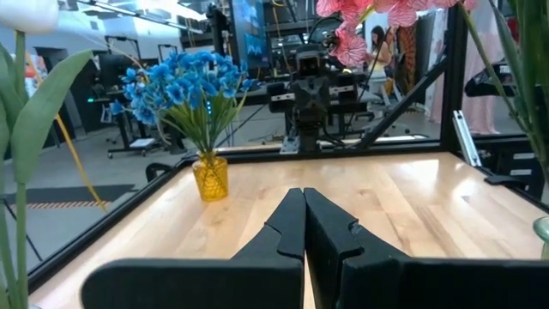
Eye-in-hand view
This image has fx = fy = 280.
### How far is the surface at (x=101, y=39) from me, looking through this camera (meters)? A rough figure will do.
around 4.88 m

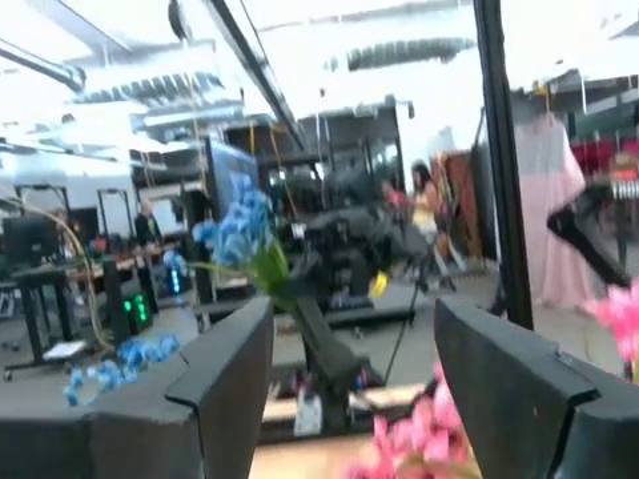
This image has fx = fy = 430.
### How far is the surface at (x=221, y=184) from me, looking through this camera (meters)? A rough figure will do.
around 1.39 m

